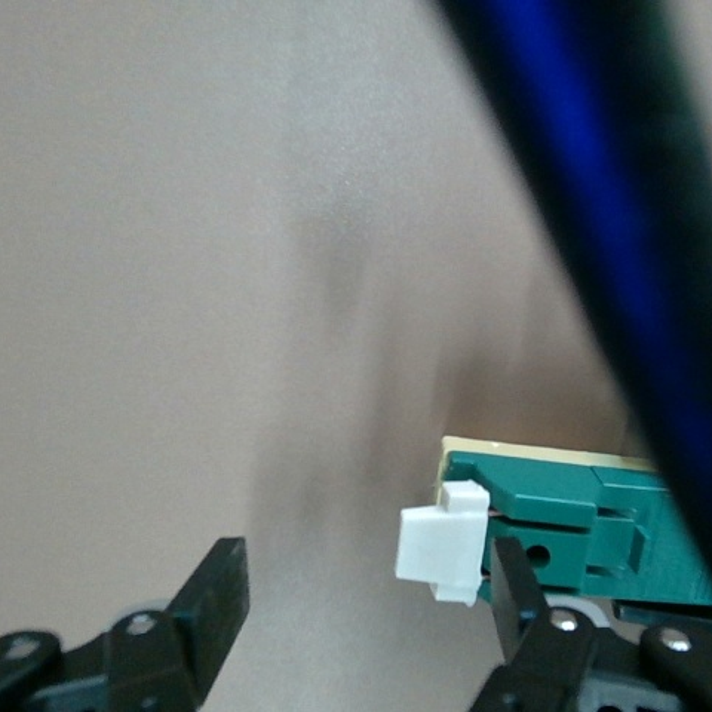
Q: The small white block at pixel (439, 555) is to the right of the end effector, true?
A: Yes.
